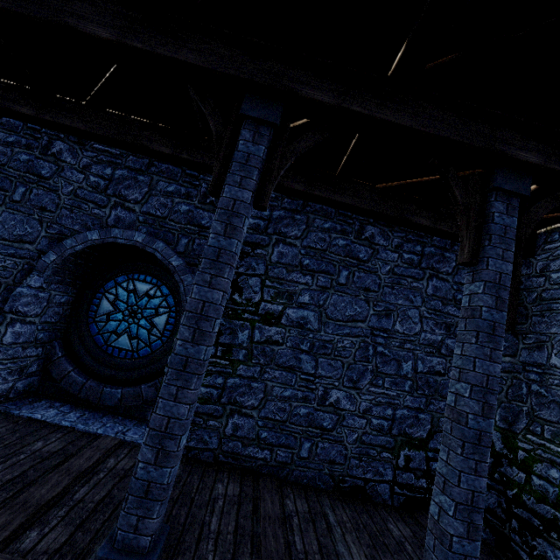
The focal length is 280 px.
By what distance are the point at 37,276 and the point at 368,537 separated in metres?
7.44

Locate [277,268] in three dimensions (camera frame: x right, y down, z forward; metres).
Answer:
(-0.05, -0.25, 6.02)

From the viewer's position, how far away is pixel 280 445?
18.0 feet

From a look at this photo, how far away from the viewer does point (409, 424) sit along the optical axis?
573cm

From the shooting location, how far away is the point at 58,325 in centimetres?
625

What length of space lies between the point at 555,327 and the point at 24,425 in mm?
9506

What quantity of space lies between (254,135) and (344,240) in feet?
11.3

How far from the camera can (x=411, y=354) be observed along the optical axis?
19.6 feet

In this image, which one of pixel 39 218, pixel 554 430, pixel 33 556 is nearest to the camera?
pixel 33 556

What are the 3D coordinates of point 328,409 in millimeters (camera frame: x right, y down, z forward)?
(981, 2607, 5656)

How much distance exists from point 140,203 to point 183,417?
4.81 metres

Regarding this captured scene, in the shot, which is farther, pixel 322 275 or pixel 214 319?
pixel 322 275

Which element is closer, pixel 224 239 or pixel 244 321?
pixel 224 239

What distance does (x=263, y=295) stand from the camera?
5906 millimetres

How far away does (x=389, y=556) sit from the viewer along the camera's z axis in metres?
4.03

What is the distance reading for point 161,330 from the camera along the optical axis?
6.72m

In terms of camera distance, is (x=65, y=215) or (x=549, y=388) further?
(x=65, y=215)

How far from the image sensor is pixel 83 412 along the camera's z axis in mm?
5910

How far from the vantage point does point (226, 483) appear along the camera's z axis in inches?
188

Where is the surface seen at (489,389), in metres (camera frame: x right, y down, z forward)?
(2.36, 1.24, 3.16)

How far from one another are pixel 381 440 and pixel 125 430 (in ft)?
16.8

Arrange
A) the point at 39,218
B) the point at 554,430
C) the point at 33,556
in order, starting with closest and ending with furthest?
the point at 33,556, the point at 554,430, the point at 39,218

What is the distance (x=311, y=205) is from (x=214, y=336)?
416 cm
